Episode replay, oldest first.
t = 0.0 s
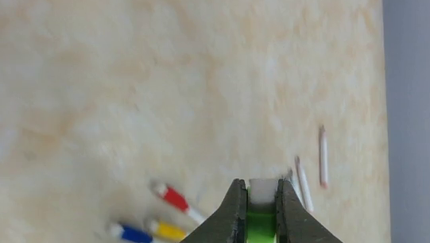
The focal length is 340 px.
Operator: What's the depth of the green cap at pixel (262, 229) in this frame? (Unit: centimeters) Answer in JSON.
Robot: {"value_cm": 12.5}
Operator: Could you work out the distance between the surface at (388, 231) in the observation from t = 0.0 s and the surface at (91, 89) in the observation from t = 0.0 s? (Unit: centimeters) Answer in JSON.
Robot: {"value_cm": 59.0}
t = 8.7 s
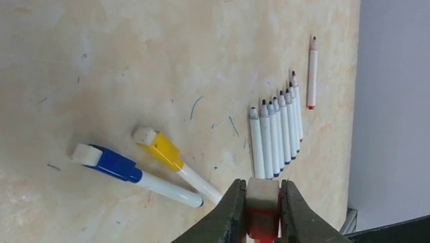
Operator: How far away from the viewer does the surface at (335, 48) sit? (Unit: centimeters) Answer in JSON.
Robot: {"value_cm": 47.0}
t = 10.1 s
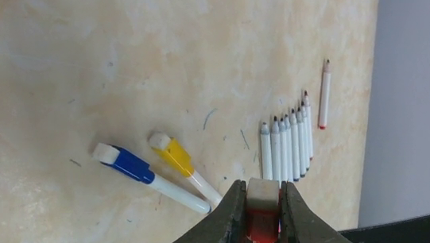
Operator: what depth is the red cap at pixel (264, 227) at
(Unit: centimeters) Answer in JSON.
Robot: {"value_cm": 12.8}
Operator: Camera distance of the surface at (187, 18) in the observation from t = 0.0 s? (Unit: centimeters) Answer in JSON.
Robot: {"value_cm": 33.7}
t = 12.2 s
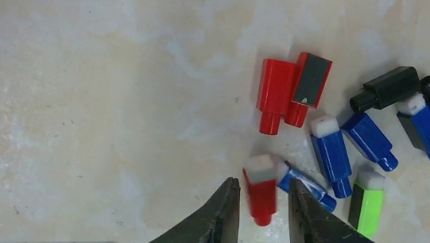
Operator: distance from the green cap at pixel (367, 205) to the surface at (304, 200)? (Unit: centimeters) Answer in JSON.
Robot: {"value_cm": 7.1}
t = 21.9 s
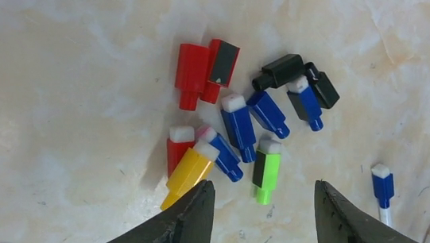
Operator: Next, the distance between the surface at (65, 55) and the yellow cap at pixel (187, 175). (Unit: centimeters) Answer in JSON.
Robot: {"value_cm": 7.9}
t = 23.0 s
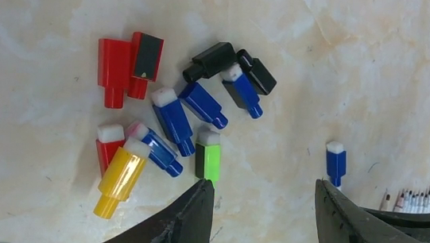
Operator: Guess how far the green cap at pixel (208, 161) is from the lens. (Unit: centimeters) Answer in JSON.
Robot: {"value_cm": 21.3}
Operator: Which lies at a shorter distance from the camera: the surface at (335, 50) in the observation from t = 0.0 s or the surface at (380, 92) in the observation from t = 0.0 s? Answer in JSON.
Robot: {"value": "surface at (335, 50) in the observation from t = 0.0 s"}
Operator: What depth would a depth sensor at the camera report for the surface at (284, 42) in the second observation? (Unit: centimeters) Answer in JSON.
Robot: {"value_cm": 34.5}
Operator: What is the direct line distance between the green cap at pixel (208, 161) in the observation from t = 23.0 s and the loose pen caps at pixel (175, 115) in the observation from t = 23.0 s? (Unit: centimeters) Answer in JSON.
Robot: {"value_cm": 3.6}
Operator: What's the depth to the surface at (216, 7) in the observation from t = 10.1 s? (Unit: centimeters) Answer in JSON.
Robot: {"value_cm": 25.6}
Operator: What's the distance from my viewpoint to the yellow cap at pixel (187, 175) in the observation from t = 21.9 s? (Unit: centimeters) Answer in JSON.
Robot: {"value_cm": 17.7}
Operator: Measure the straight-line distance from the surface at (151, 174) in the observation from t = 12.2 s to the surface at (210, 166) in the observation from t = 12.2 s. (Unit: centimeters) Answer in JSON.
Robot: {"value_cm": 2.8}
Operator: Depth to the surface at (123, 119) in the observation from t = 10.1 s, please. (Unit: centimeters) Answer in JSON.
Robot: {"value_cm": 20.9}
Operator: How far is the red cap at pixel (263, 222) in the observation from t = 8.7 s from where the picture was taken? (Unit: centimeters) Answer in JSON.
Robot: {"value_cm": 13.0}
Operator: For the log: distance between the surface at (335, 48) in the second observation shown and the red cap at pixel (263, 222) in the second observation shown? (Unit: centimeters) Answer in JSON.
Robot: {"value_cm": 39.9}
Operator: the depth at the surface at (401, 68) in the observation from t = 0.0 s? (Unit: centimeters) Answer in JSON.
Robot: {"value_cm": 59.9}
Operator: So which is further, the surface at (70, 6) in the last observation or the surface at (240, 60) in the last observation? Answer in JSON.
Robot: {"value": "surface at (240, 60) in the last observation"}
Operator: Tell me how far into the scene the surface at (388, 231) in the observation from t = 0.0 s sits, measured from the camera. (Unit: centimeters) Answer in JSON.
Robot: {"value_cm": 61.2}
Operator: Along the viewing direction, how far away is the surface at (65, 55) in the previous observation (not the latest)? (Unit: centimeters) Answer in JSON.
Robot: {"value_cm": 16.6}
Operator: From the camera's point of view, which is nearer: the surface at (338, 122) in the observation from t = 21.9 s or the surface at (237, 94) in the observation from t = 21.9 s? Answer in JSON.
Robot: {"value": "surface at (237, 94) in the observation from t = 21.9 s"}
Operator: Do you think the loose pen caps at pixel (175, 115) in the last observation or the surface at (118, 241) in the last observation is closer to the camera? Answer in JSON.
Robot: {"value": "surface at (118, 241) in the last observation"}
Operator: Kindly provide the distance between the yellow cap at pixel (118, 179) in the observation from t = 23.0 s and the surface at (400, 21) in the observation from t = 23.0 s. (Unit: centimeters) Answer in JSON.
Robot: {"value_cm": 29.6}
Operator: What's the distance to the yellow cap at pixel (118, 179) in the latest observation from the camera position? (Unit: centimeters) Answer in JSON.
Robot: {"value_cm": 17.5}
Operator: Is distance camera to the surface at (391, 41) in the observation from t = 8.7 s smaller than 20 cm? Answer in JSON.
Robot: {"value": false}
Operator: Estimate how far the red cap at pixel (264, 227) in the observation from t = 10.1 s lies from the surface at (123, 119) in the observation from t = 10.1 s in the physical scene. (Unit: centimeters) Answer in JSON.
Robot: {"value_cm": 11.6}
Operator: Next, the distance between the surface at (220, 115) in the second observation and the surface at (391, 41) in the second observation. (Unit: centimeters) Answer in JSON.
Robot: {"value_cm": 45.9}
